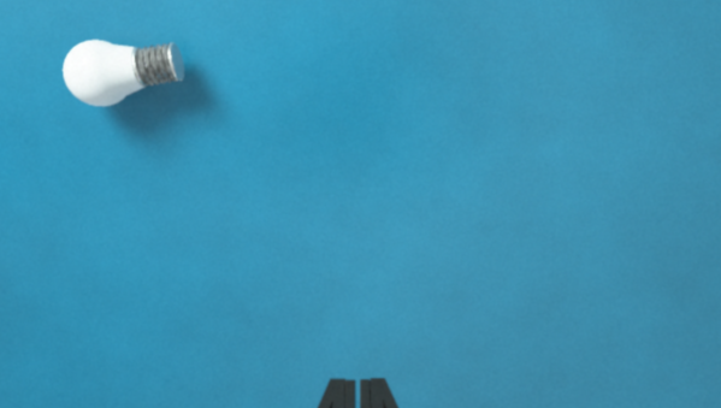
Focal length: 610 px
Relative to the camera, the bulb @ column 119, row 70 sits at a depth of 180 millimeters.
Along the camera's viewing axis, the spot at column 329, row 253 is 220 millimeters out.
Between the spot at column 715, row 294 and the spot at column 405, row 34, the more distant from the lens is the spot at column 715, row 294.
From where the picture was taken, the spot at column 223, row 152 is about 206 millimeters away.
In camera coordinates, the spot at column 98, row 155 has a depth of 206 millimeters.
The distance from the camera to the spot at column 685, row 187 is 213 millimeters.
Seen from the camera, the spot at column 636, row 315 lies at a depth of 231 millimeters.
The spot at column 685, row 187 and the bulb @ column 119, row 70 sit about 191 millimeters from each other.
